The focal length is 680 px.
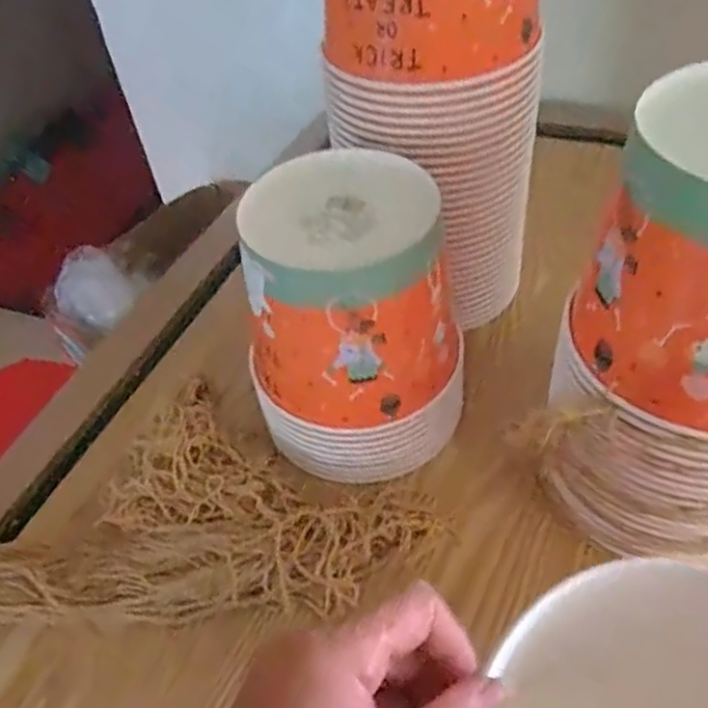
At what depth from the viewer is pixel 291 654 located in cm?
23.2

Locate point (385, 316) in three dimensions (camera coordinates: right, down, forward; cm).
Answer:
(1.9, -2.3, 41.5)

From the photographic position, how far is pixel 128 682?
0.430m

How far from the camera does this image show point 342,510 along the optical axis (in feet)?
1.572

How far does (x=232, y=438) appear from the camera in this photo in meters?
0.542

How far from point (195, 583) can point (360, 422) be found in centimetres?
15.5

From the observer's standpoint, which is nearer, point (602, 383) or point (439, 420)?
point (602, 383)

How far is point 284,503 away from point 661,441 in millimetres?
250

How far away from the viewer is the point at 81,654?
1.452ft

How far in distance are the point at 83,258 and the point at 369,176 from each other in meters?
0.740

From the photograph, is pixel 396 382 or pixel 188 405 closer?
pixel 396 382

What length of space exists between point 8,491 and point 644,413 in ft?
1.605

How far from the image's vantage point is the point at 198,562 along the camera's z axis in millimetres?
464

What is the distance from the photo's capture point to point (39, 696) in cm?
42.9

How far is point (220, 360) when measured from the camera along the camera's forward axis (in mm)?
607

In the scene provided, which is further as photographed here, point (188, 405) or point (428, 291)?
point (188, 405)

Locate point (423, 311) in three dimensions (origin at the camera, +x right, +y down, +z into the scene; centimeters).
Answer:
(4.4, -2.7, 43.3)

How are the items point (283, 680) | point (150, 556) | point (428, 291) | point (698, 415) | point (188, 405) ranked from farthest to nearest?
1. point (188, 405)
2. point (150, 556)
3. point (428, 291)
4. point (698, 415)
5. point (283, 680)

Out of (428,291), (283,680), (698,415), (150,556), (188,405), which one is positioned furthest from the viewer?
(188,405)

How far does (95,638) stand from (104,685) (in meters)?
0.031

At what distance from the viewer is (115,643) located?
444 millimetres

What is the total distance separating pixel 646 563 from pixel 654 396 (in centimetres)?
10.9

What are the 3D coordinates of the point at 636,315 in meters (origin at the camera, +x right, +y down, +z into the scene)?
(0.141, -0.019, 0.341)
